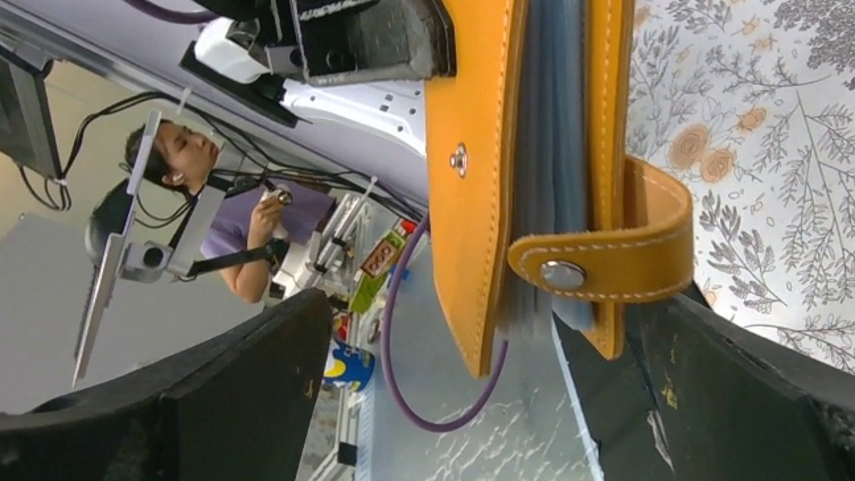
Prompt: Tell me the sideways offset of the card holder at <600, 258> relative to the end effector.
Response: 2.3 centimetres right

